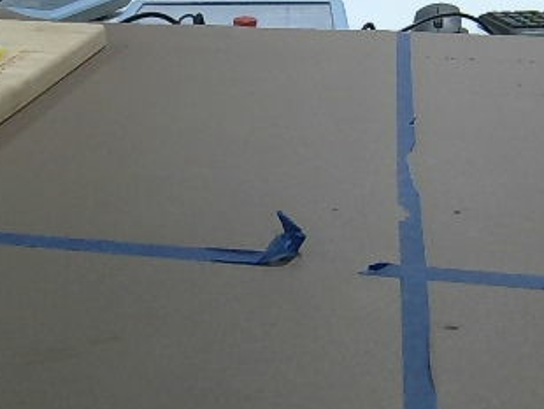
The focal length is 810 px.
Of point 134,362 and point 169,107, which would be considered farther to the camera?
point 169,107

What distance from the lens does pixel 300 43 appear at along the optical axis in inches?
25.70

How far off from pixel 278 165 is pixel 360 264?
0.106 metres

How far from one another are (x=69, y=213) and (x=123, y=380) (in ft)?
0.425

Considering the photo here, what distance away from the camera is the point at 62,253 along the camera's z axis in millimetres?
336

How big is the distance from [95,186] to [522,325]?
209 millimetres

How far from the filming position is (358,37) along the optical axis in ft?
2.200

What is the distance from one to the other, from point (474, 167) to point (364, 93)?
0.428ft

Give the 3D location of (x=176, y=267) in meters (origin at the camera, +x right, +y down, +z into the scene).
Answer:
(-0.039, 0.026, 0.328)

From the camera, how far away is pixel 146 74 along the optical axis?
572 mm

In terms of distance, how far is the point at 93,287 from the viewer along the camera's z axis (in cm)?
31.2

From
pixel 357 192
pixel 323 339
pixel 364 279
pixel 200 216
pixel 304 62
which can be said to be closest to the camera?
pixel 323 339

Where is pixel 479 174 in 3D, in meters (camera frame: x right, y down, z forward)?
(0.105, -0.015, 0.419)

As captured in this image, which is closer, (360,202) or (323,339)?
(323,339)

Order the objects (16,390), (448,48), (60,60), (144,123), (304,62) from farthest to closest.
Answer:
(448,48)
(304,62)
(60,60)
(144,123)
(16,390)

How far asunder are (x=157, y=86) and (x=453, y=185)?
229mm

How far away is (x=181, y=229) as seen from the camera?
1.175 feet

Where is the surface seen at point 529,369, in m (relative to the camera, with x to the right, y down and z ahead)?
(0.084, 0.054, 0.273)

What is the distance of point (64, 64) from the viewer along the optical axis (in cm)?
55.2

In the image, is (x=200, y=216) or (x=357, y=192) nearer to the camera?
(x=200, y=216)

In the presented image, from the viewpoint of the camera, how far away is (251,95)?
1.739 feet

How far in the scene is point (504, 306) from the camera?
0.308 m

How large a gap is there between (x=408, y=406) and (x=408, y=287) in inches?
2.81
